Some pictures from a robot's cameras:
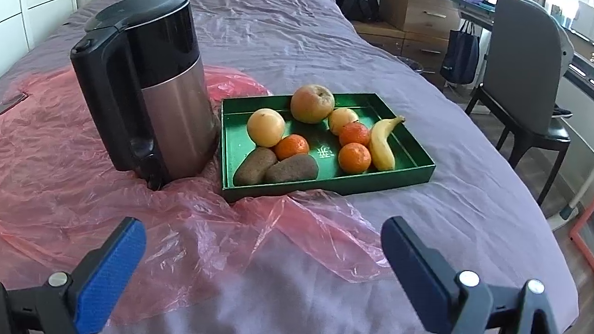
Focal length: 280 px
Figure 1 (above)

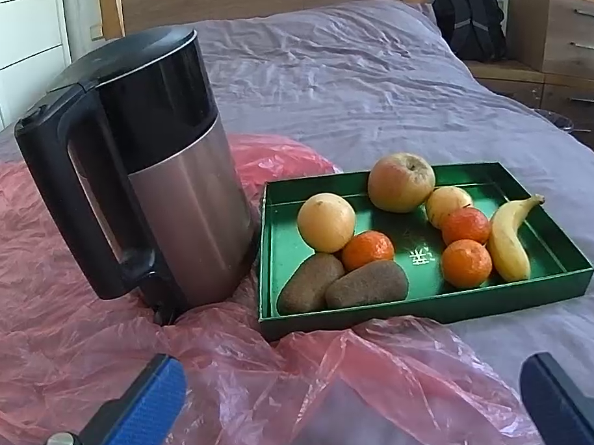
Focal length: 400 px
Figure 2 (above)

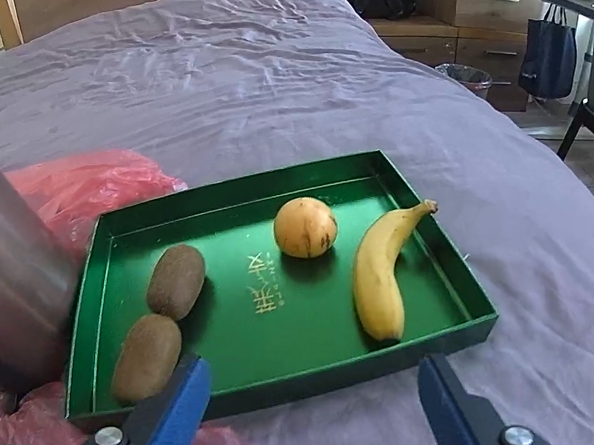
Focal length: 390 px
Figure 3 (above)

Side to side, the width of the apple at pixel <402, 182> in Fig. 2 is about 0.076 m.
